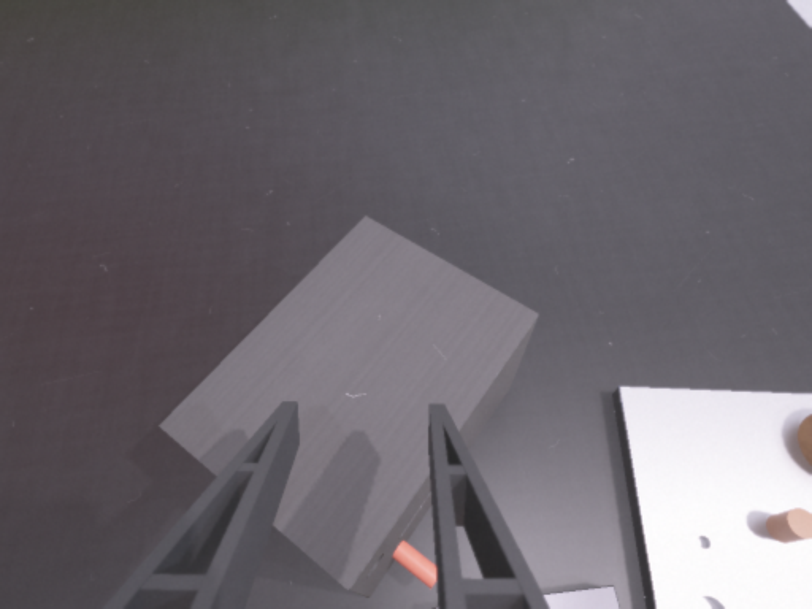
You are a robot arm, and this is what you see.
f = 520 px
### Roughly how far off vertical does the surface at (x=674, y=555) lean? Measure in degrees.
90 deg

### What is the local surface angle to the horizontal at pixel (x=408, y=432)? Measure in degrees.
0 deg

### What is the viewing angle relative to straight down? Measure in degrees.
31 deg

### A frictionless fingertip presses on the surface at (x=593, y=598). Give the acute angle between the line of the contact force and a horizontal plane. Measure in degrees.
90 deg

